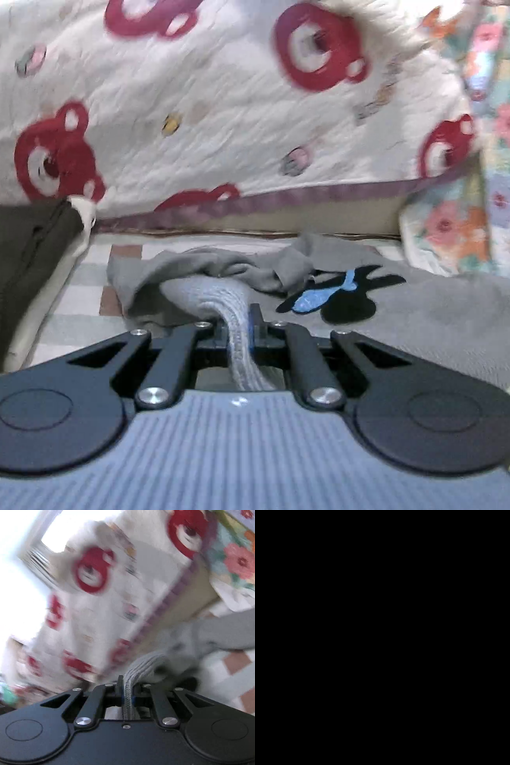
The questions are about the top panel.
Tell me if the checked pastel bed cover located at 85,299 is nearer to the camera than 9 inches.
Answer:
No.
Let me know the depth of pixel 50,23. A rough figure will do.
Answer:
Approx. 13 inches.
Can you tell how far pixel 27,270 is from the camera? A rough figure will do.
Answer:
Approx. 13 inches.
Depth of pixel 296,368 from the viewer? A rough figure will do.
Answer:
Approx. 3 inches.
